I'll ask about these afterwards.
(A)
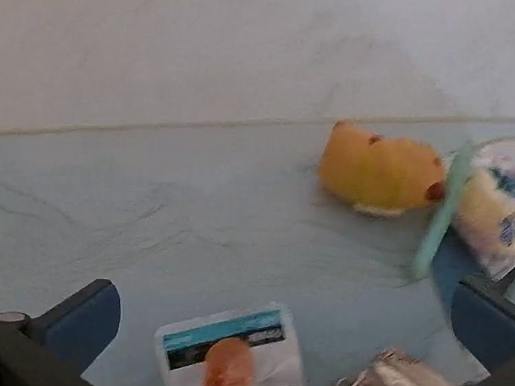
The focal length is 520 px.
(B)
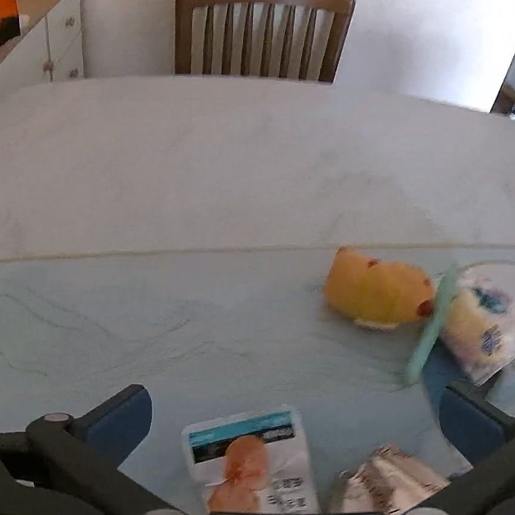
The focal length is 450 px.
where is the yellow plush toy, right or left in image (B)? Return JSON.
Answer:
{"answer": "right"}
